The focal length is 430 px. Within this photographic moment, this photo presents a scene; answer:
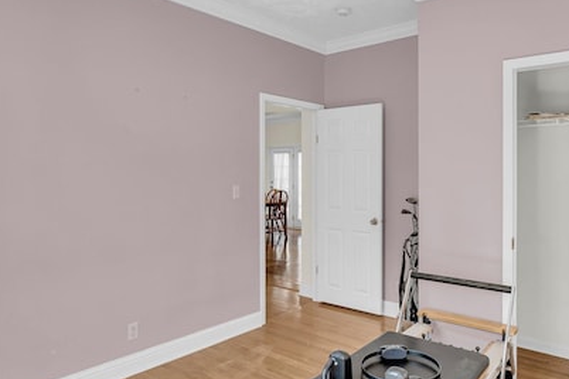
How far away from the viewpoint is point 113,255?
3.17 m

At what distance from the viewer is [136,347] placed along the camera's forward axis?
329 cm

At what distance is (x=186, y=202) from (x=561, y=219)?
9.68ft

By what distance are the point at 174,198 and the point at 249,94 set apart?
1.18 meters

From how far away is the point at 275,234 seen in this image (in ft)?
31.2

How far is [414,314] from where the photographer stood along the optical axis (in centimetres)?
362

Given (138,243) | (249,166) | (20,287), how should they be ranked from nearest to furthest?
(20,287) → (138,243) → (249,166)

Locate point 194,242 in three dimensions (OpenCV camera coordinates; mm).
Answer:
(-705, 424, 3615)

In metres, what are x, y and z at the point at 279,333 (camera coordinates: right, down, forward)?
(-0.02, 1.27, 3.89)

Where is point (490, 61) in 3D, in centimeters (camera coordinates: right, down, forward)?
(142, -89, 276)

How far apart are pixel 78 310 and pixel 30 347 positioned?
308 mm

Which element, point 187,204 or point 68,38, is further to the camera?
point 187,204

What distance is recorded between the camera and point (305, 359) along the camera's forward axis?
331 centimetres

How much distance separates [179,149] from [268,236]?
18.8 feet

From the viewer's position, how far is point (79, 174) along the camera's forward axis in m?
2.99

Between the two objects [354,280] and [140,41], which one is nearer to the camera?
[140,41]

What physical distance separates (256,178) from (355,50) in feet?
5.72

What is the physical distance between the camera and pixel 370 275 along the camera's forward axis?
4.25m

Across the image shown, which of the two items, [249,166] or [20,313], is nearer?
[20,313]

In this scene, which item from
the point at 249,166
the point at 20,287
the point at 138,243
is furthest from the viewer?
the point at 249,166

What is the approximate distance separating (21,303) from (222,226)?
1476 millimetres

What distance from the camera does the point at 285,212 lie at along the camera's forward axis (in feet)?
29.6

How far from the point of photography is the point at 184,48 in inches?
137
